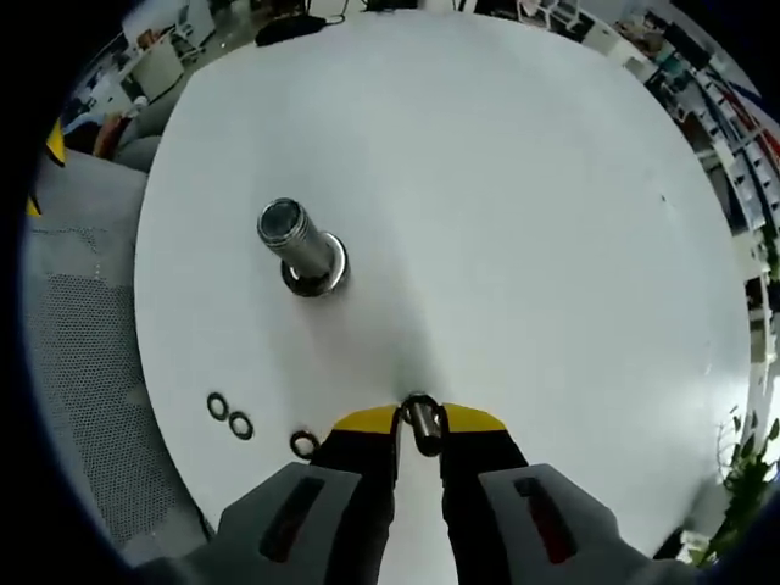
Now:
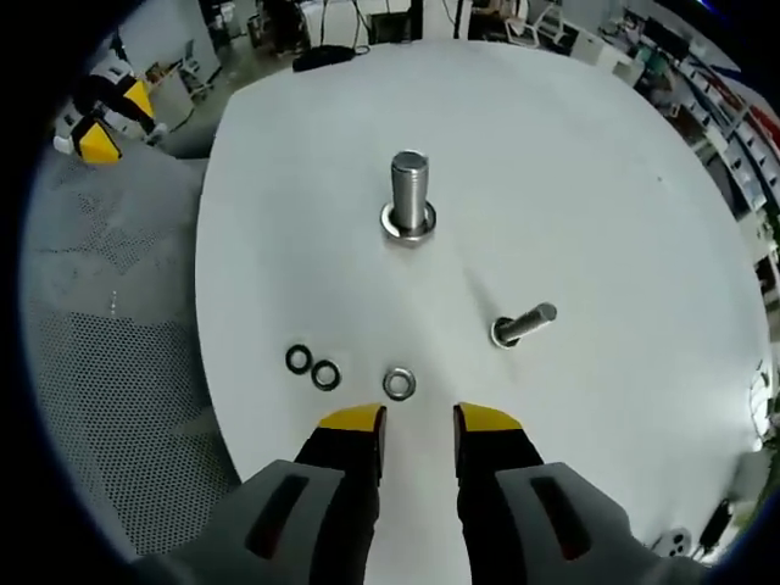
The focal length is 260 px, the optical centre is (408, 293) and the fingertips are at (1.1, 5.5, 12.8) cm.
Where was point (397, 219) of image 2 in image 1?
[298, 270]
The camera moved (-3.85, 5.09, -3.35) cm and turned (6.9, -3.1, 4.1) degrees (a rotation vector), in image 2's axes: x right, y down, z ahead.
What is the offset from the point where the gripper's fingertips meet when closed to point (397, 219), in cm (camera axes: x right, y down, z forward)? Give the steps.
Same point in image 1: (298, 270)
Lens distortion: small
Without the rotation = (298, 270) rotated by (-6.9, 3.1, -4.1) degrees = (314, 309)
Shift in y = 309 - 219 = 90 px
Pixels from centre = 309 - 293 = 16 px
Depth = (focal length * move down - pixels from centre * move ahead) / shift = (260 * 5.09 - 16 * (-3.35)) / 90 = (1323.4 - (-53.6)) / 90 = 1377 / 90 = 15.3 cm
Right of the camera = (x - centre x) * depth / focal length = (397 - 408) * 15.3 / 260 = -0.6 cm
Down from the camera = (y - centre y) * depth / focal length = (219 - 293) * 15.3 / 260 = -4.4 cm
From the fingertips = (right, down, depth) - fingertips = (-0.6, -4.4, 15.3) - (1.1, 5.5, 12.8) = (-1.7, -9.9, 2.5) cm
Would the fingertips close on that exact spot? no
